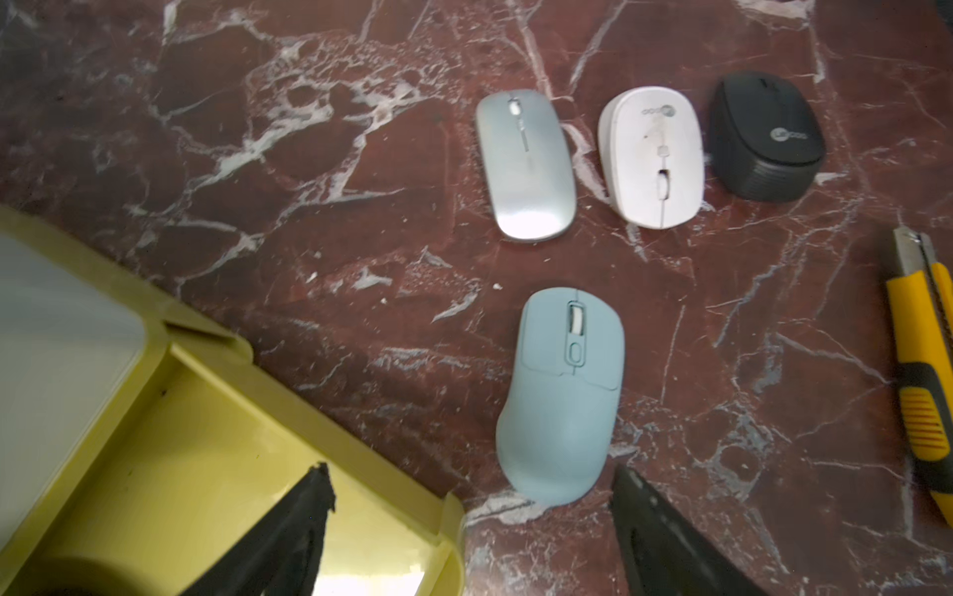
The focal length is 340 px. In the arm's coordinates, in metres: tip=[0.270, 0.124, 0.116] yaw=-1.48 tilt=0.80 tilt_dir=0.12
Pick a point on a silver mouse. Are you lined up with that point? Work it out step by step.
Silver mouse: pixel (527, 164)
Where the gripper would land if lowered vertically: (475, 451)
Gap right in the picture ≈ 0.034 m
Gap up in the picture ≈ 0.161 m
Picture right, in the arm's axes = (cos(yaw), sin(yaw)) = (cos(-1.48), sin(-1.48)) = (0.091, -0.996)
Picture up, in the arm's axes = (-sin(yaw), cos(yaw)) = (0.996, 0.091)
Move = gap right · picture right + gap up · picture up = 0.034 · (0.091, -0.996) + 0.161 · (0.996, 0.091) = (0.163, -0.019) m
New position = tip + move = (0.270, 0.124) + (0.163, -0.019) = (0.433, 0.105) m
Length of the move = √(0.163² + (-0.019)²) = 0.164 m
Lined up (within 0.02 m)? 0.164 ≥ 0.02, so no
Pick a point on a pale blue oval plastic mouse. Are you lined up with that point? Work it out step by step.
Pale blue oval plastic mouse: pixel (557, 418)
Where the gripper would land if lowered vertically: (475, 451)
Gap right in the picture ≈ 0.042 m
Gap up in the picture ≈ 0.016 m
Picture right, in the arm's axes = (cos(yaw), sin(yaw)) = (cos(-1.48), sin(-1.48)) = (0.091, -0.996)
Picture up, in the arm's axes = (-sin(yaw), cos(yaw)) = (0.996, 0.091)
Move = gap right · picture right + gap up · picture up = 0.042 · (0.091, -0.996) + 0.016 · (0.996, 0.091) = (0.020, -0.040) m
New position = tip + move = (0.270, 0.124) + (0.020, -0.040) = (0.290, 0.084) m
Length of the move = √(0.020² + (-0.040)²) = 0.045 m
Lined up (within 0.02 m)? 0.045 ≥ 0.02, so no
